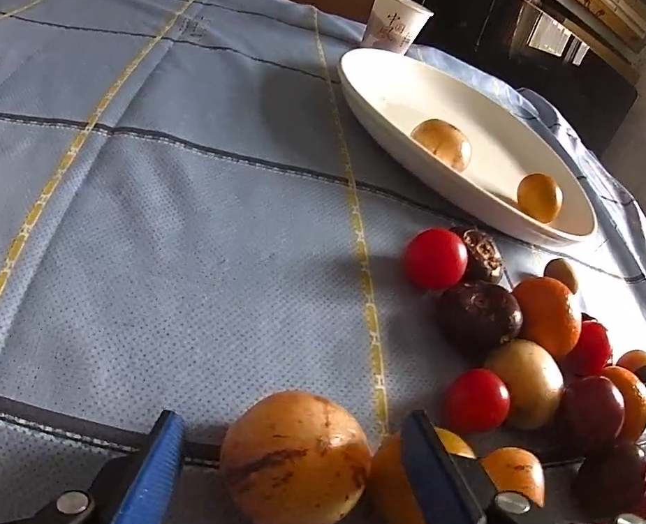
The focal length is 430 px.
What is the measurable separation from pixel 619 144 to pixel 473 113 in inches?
59.91

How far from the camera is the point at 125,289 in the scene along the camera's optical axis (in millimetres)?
154

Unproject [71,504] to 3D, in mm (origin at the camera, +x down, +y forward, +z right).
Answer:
(44, 60, -46)

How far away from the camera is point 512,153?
0.41m

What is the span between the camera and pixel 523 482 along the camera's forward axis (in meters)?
0.12

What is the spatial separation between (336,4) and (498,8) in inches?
19.68

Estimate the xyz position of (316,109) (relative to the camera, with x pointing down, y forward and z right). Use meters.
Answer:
(-0.116, 0.312, -0.004)

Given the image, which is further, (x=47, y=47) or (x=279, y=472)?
(x=47, y=47)

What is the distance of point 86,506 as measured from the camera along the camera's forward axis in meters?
0.06

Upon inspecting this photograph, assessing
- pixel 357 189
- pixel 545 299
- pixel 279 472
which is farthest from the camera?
pixel 357 189

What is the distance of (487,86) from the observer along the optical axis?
2.013 feet

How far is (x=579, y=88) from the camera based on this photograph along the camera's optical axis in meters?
1.29

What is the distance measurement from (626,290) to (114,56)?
1.638 feet

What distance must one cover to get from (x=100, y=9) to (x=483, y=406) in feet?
1.53

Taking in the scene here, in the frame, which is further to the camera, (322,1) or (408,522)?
(322,1)

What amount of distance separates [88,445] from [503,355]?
0.17m

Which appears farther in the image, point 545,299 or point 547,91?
point 547,91

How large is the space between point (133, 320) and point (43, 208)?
7.5 cm

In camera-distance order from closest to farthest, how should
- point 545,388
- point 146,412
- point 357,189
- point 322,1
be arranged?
point 146,412 < point 545,388 < point 357,189 < point 322,1

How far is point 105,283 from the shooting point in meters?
0.15

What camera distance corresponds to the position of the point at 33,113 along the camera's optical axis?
20.3 cm

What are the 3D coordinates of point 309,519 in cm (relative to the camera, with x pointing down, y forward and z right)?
(7.0, 10.2, -0.3)

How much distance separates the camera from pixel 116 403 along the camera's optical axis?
4.87 inches
